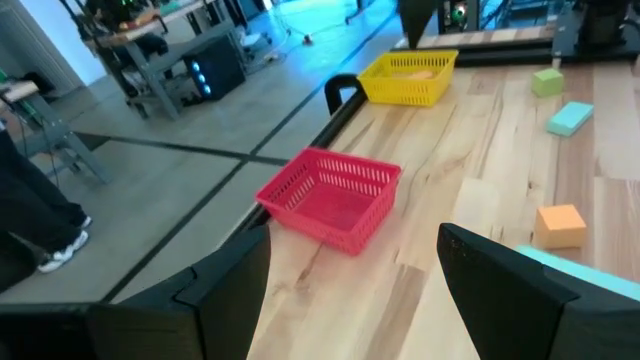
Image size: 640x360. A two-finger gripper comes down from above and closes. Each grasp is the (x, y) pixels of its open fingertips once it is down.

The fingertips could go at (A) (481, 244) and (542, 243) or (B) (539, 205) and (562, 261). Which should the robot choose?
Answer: B

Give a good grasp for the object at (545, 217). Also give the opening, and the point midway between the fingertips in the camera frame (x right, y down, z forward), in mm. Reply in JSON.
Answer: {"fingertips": [[526, 232], [589, 229]], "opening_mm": 54, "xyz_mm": [231, 47, 317]}

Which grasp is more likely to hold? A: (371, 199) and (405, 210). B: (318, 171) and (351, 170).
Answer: A

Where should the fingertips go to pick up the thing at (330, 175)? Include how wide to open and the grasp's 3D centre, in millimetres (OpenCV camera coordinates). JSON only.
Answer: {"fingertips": [[357, 215], [393, 235]], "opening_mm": 54, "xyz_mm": [58, 48, 367]}

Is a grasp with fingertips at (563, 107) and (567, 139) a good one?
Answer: Yes

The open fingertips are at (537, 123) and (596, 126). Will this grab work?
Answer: Yes

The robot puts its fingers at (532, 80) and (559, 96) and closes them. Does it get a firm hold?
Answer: Yes

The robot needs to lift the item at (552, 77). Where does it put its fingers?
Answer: [[525, 92], [571, 88]]

